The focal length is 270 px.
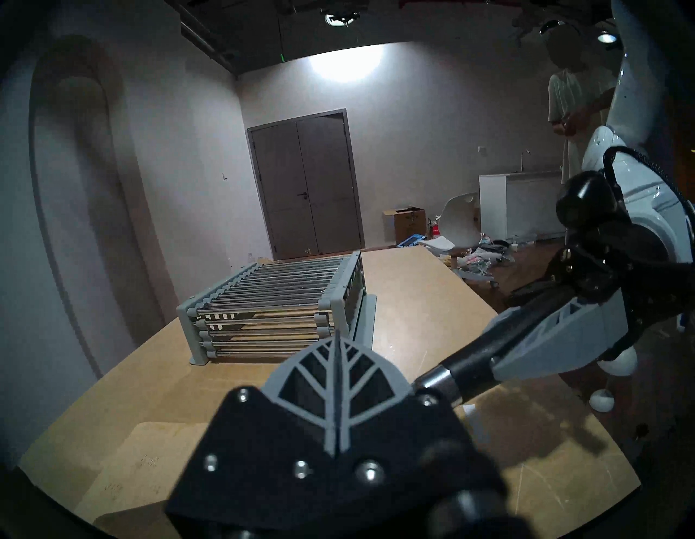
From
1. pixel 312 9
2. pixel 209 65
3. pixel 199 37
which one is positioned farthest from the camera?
pixel 312 9

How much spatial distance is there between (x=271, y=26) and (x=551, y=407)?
5.228 metres

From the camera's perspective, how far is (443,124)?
377.2 centimetres

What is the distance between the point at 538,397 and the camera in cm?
21.3

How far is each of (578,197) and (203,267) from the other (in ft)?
7.872

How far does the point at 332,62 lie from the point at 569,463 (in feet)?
15.582

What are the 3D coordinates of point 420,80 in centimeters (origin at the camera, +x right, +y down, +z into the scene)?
(118.7, -279.0, 362.2)

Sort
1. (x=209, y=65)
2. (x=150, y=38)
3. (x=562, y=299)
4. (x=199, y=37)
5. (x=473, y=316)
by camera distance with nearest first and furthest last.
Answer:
(x=562, y=299), (x=473, y=316), (x=150, y=38), (x=199, y=37), (x=209, y=65)

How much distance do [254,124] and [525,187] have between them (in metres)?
3.990

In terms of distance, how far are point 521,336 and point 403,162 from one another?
13.957 ft

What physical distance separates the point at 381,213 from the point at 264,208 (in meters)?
1.892

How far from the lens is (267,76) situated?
3731mm

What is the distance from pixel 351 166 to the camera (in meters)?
3.977

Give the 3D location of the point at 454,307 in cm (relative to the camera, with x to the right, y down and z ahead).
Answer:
(17.8, 6.3, 40.7)

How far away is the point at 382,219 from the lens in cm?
419.4

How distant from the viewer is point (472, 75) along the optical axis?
11.631 feet

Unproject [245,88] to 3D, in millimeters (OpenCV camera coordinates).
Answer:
(-1495, -2796, 3792)

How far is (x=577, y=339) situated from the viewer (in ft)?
0.342

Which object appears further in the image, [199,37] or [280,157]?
[280,157]

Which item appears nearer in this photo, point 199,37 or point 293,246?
point 199,37

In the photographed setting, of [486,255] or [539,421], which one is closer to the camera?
[539,421]

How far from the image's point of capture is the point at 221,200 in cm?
303.3

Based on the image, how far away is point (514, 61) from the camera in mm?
3417
